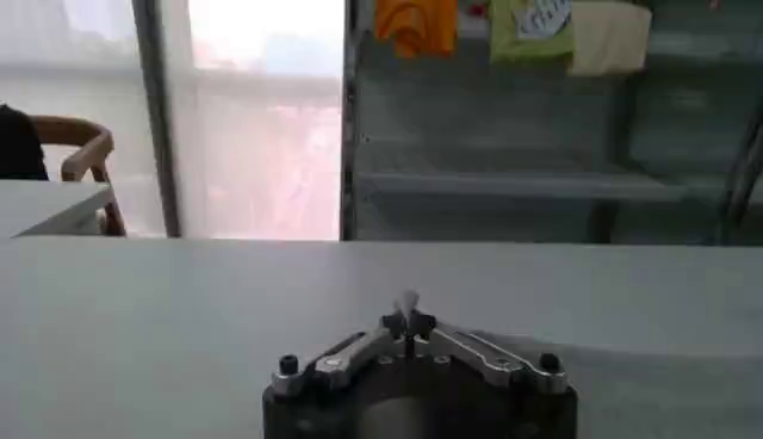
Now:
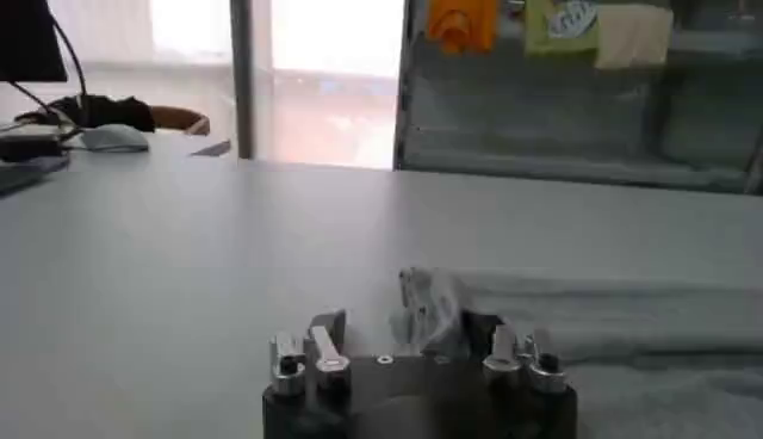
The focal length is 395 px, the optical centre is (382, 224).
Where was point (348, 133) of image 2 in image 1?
[288, 142]
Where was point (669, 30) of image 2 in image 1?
[647, 31]
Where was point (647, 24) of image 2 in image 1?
[624, 25]
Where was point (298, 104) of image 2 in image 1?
[226, 110]
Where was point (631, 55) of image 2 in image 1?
[607, 60]
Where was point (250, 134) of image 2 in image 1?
[170, 144]
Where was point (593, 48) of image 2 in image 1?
[567, 51]
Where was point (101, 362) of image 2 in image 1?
out of view
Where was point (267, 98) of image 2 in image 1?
[188, 103]
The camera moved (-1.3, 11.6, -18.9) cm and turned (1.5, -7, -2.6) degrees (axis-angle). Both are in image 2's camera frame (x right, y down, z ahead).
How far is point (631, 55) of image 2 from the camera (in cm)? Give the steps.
Same point in image 1: (607, 60)
Lens distortion: small
With the camera's turn undone = (607, 60) rotated by (-1.5, 7, 2.6) degrees = (681, 71)
Parallax in x = 681 − 631 = 50 px
Pixels from centre = 681 − 382 = 299 px
Depth = (focal length × move right − pixels from centre × move ahead) / parallax = (395 × (-1.3) − 299 × (-18.9)) / 50 = (-513.5 − (-5651.1)) / 50 = 5137.6 / 50 = 102.8 cm
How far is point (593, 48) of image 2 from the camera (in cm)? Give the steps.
Same point in image 1: (567, 51)
Lens distortion: small
With the camera's turn undone = (567, 51) rotated by (-1.5, 7, 2.6) degrees = (635, 62)
Parallax in x = 635 − 593 = 42 px
Pixels from centre = 635 − 382 = 253 px
Depth = (focal length × move right − pixels from centre × move ahead) / parallax = (395 × (-1.3) − 253 × (-18.9)) / 42 = (-513.5 − (-4781.7)) / 42 = 4268.2 / 42 = 101.6 cm
